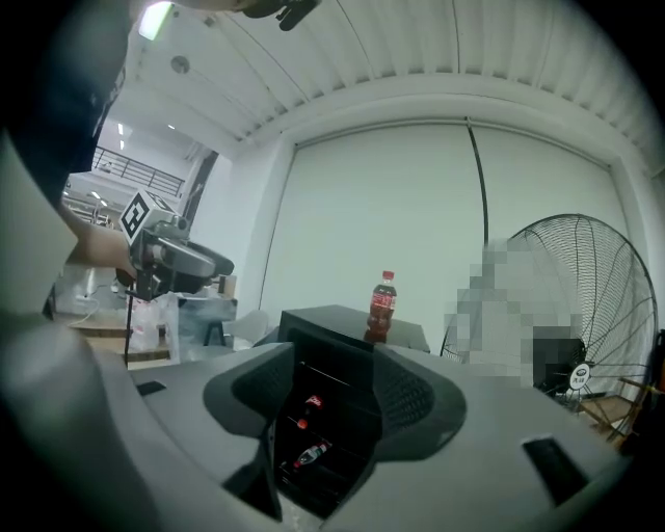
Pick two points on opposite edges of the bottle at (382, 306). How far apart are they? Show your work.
Real span ≈ 6.1 cm
Opposite edges: (369, 303), (394, 309)
Apparent span = √((394 − 369)² + (309 − 303)²) = 26 px
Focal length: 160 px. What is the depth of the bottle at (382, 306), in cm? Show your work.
Distance from the camera = focal length × real span ÷ apparent span = 160 × 6.1 ÷ 26 = 37.5 cm
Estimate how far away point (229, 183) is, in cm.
185.6
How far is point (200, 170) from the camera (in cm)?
438.7
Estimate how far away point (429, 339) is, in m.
0.79
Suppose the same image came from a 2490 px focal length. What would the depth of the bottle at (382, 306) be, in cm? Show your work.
Distance from the camera = focal length × real span ÷ apparent span = 2490 × 6.1 ÷ 26 = 584.2 cm
